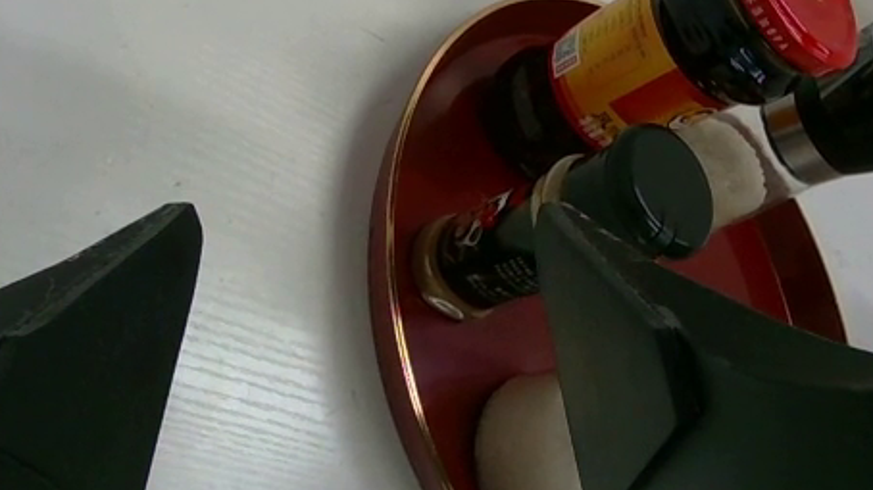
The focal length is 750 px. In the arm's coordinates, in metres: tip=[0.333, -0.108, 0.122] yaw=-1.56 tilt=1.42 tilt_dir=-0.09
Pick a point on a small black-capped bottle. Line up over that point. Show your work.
Small black-capped bottle: at (643, 189)
Spot straight below the gripper: (163, 334)
Error right in the image ≈ 0.090 m
Error up in the image ≈ 0.030 m
Image right, in the arm's axes = (cos(yaw), sin(yaw)) = (cos(-1.56), sin(-1.56)) = (0.011, -1.000)
Image up, in the arm's axes = (-sin(yaw), cos(yaw)) = (1.000, 0.011)
Move = error right × image right + error up × image up = 0.090 × (0.011, -1.000) + 0.030 × (1.000, 0.011) = (0.031, -0.090) m
New position = tip + move = (0.333, -0.108) + (0.031, -0.090) = (0.364, -0.198) m
Distance to move = √(0.031² + (-0.090)²) = 0.095 m
Lined up before the move (within 0.02 m)? 0.095 ≥ 0.02, so no
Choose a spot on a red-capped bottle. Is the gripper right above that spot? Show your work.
Red-capped bottle: at (745, 10)
Spot straight below the gripper: (163, 334)
Error right in the image ≈ 0.126 m
Error up in the image ≈ 0.093 m
Image right, in the arm's axes = (cos(yaw), sin(yaw)) = (cos(-1.56), sin(-1.56)) = (0.011, -1.000)
Image up, in the arm's axes = (-sin(yaw), cos(yaw)) = (1.000, 0.011)
Move = error right × image right + error up × image up = 0.126 × (0.011, -1.000) + 0.093 × (1.000, 0.011) = (0.094, -0.125) m
New position = tip + move = (0.333, -0.108) + (0.094, -0.125) = (0.427, -0.233) m
Distance to move = √(0.094² + (-0.125)²) = 0.156 m
Lined up (within 0.02 m)? 0.156 ≥ 0.02, so no
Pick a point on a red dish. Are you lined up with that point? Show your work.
Red dish: at (443, 366)
Spot straight below the gripper: (163, 334)
Error right in the image ≈ 0.104 m
Error up in the image ≈ 0.002 m
Image right, in the arm's axes = (cos(yaw), sin(yaw)) = (cos(-1.56), sin(-1.56)) = (0.011, -1.000)
Image up, in the arm's axes = (-sin(yaw), cos(yaw)) = (1.000, 0.011)
Move = error right × image right + error up × image up = 0.104 × (0.011, -1.000) + 0.002 × (1.000, 0.011) = (0.003, -0.104) m
New position = tip + move = (0.333, -0.108) + (0.003, -0.104) = (0.336, -0.212) m
Distance to move = √(0.003² + (-0.104)²) = 0.104 m
Lined up (within 0.02 m)? 0.104 ≥ 0.02, so no
